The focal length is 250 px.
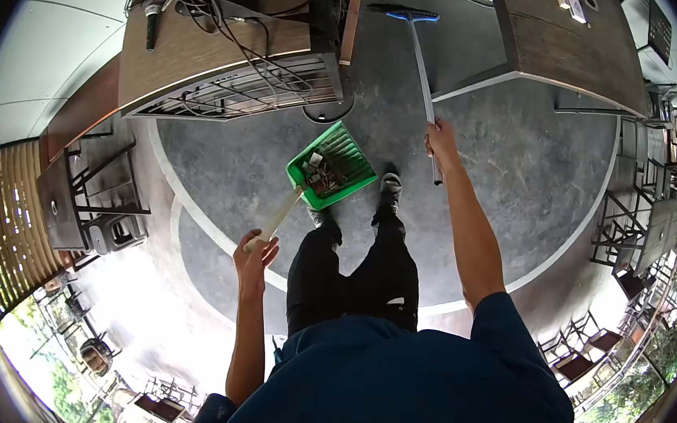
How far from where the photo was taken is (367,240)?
4.780ft

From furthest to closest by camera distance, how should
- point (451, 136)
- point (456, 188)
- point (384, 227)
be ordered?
point (384, 227) → point (451, 136) → point (456, 188)

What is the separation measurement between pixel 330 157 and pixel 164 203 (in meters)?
1.52

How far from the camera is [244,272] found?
0.42 metres

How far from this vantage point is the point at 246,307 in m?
0.39

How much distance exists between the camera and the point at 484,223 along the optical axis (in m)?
0.35

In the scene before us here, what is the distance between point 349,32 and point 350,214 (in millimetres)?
974

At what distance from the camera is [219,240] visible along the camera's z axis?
4.624ft

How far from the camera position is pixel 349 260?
1.40 m

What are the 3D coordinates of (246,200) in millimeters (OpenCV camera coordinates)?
(-521, -60, 1326)

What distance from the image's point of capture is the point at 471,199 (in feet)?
1.24

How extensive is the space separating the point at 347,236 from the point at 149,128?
1.53 meters

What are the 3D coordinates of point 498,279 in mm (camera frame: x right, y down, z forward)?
(243, 106, 310)

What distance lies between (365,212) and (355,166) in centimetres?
35.3

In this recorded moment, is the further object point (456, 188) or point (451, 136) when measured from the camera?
point (451, 136)

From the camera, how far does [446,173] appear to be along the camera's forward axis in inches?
16.63

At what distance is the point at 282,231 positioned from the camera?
141.4cm

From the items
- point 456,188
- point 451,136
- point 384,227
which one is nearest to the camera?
point 456,188

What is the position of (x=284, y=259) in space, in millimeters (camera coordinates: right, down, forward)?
(-333, 295, 1479)

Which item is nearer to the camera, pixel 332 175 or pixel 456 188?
pixel 456 188

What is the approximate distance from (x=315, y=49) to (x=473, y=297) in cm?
53.8

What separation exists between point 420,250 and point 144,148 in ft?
7.97
